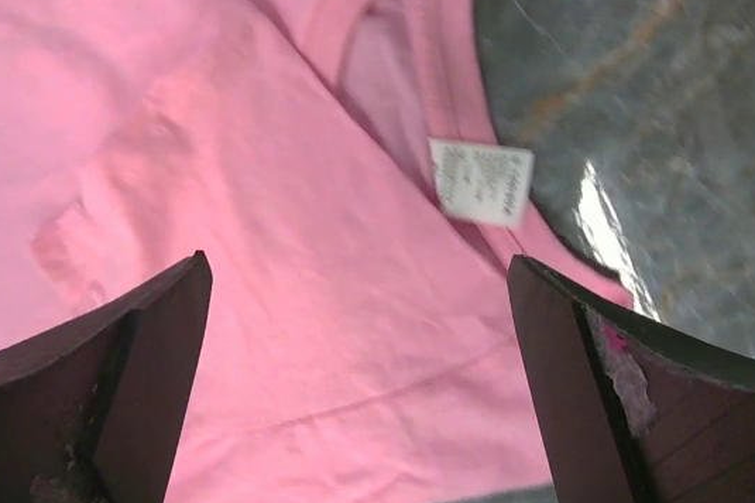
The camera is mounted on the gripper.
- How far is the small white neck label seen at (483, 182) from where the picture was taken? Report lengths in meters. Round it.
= 0.22
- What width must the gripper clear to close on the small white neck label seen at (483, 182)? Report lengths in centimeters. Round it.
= 4
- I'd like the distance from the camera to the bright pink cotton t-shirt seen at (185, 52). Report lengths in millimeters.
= 244
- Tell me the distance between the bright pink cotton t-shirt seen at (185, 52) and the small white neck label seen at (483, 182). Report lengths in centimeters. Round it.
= 14
